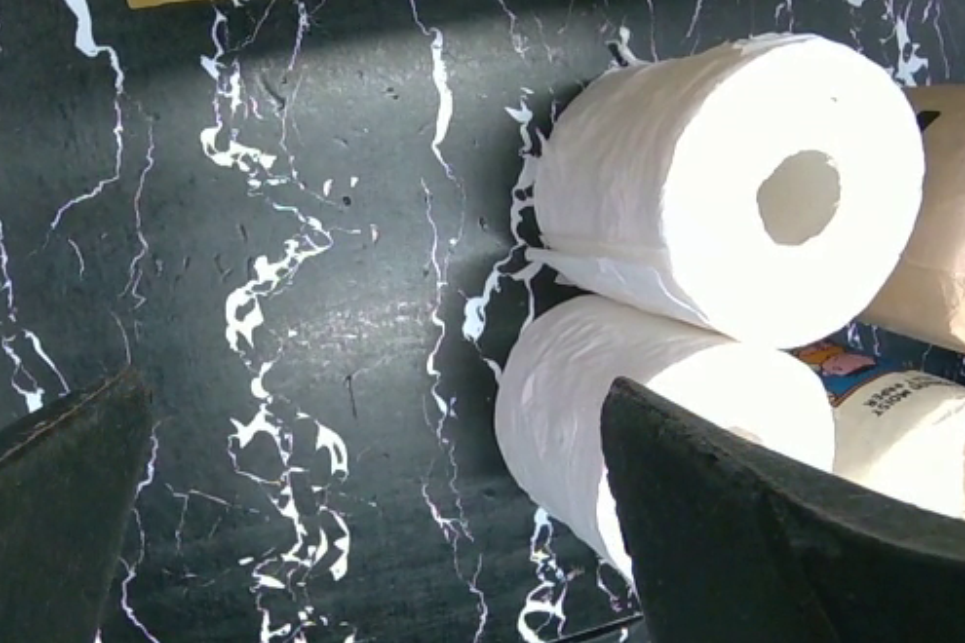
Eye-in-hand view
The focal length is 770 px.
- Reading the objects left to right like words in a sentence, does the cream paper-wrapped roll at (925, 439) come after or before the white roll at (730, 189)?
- after
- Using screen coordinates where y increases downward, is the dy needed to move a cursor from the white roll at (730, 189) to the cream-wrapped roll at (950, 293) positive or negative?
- positive
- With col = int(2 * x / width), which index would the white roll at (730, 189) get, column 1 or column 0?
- column 1
